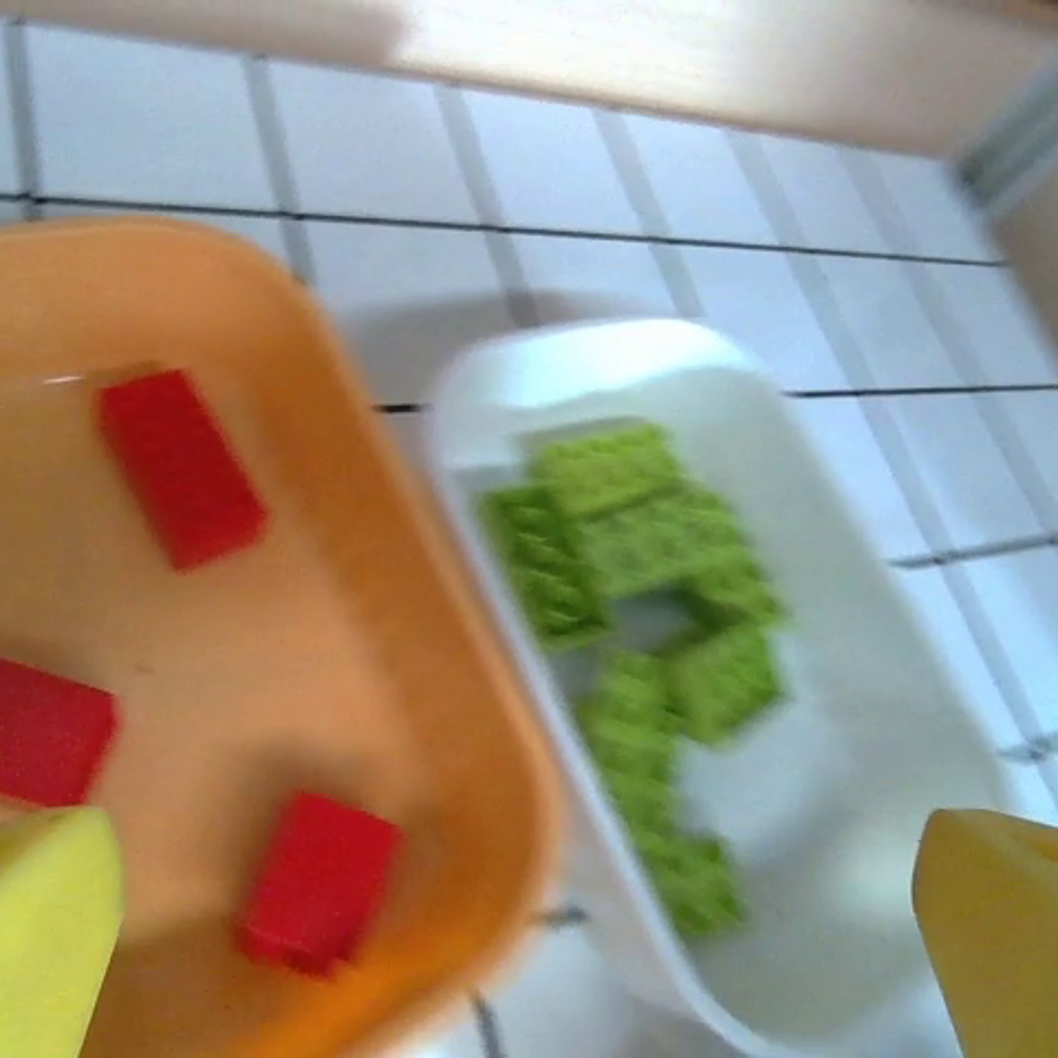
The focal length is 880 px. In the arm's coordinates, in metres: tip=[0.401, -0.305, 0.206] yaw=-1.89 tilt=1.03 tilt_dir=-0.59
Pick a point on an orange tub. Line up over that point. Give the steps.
Orange tub: at (474, 741)
Going straight down, the gripper lands at: (253, 950)
Error right in the picture ≈ 0.054 m
Error up in the picture ≈ 0.058 m
Picture right, in the arm's axes = (cos(yaw), sin(yaw)) = (cos(-1.89), sin(-1.89)) = (-0.314, -0.949)
Picture up, in the arm's axes = (-sin(yaw), cos(yaw)) = (0.949, -0.314)
Move = error right × picture right + error up × picture up = 0.054 × (-0.314, -0.949) + 0.058 × (0.949, -0.314) = (0.038, -0.069) m
New position = tip + move = (0.401, -0.305) + (0.038, -0.069) = (0.439, -0.374) m
Distance to move = √(0.038² + (-0.069)²) = 0.079 m
Lined up before the move (within 0.02 m)? 0.079 ≥ 0.02, so no
